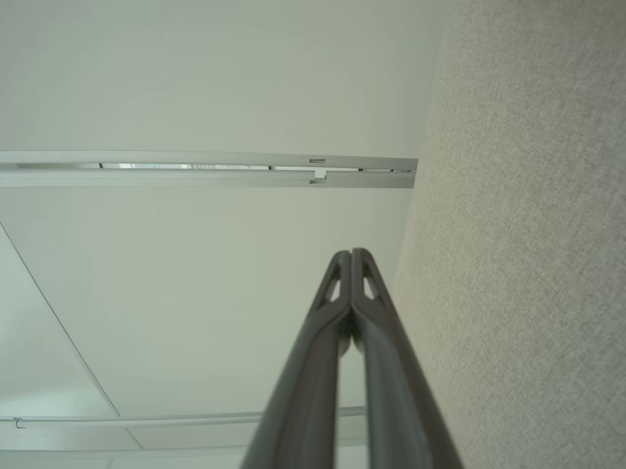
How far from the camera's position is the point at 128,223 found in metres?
0.784

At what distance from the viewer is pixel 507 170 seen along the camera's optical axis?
0.649 feet

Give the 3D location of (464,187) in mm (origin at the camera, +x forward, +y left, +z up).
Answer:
(255, -125, 39)

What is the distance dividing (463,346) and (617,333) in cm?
13.7

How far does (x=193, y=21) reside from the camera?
585 mm

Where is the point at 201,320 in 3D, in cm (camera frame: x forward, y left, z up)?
(96.4, 31.9, -25.2)

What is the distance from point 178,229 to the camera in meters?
0.800

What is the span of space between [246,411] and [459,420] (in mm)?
1151

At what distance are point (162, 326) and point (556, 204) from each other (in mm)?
1025

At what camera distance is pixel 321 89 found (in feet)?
2.141

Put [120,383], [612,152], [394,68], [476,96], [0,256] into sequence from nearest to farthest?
[612,152] < [476,96] < [394,68] < [0,256] < [120,383]

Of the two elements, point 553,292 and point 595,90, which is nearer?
point 595,90

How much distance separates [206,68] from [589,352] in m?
0.698

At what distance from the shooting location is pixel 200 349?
103.0 centimetres

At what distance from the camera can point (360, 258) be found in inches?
3.80

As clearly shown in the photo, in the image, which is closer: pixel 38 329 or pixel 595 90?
pixel 595 90

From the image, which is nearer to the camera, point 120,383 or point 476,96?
point 476,96

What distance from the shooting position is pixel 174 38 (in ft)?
1.961

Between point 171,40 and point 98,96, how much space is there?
0.186 meters

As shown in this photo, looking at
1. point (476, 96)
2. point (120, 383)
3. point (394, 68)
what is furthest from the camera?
point (120, 383)

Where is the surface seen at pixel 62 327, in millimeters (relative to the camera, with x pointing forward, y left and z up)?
(938, 696, -260)

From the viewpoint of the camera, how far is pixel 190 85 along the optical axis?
0.640 metres

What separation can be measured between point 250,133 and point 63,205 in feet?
1.479
